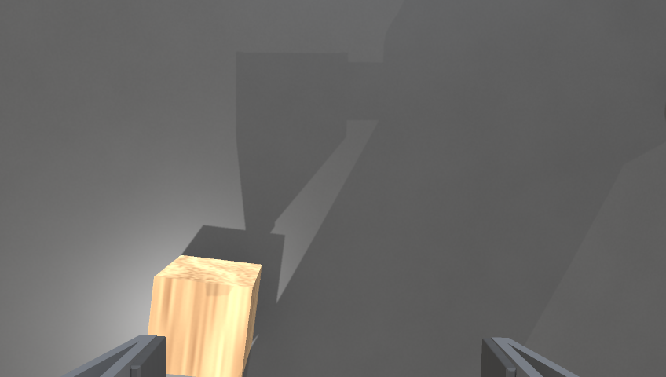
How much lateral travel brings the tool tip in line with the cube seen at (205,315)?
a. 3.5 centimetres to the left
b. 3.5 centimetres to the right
a
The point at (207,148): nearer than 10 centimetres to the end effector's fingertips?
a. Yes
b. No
a
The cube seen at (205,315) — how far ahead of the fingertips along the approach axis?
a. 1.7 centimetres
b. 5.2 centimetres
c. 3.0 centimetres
c
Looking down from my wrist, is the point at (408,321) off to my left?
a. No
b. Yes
a
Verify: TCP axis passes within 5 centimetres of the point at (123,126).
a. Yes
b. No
b
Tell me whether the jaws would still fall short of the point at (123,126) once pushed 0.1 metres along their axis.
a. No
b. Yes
a
